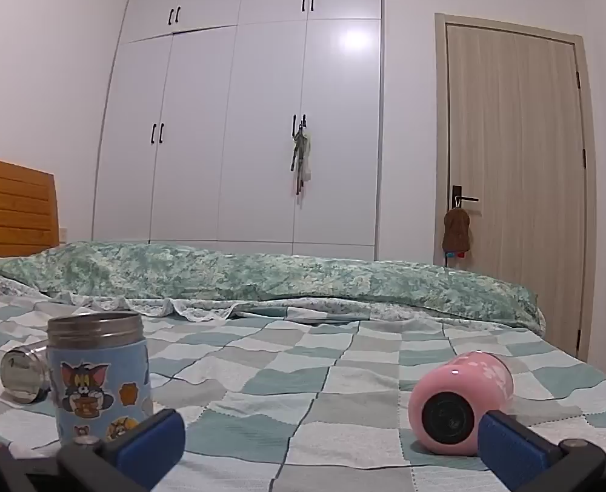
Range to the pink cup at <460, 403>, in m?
About 0.33 m from the camera.
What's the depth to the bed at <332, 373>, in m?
Somewhere near 0.61 m.
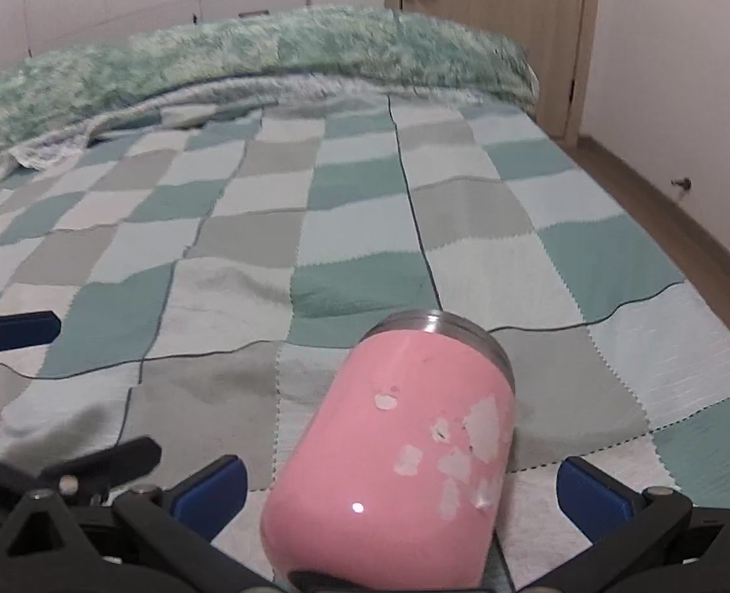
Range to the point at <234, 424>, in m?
About 0.25 m from the camera.
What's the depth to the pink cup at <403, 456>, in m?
Somewhere near 0.14 m.
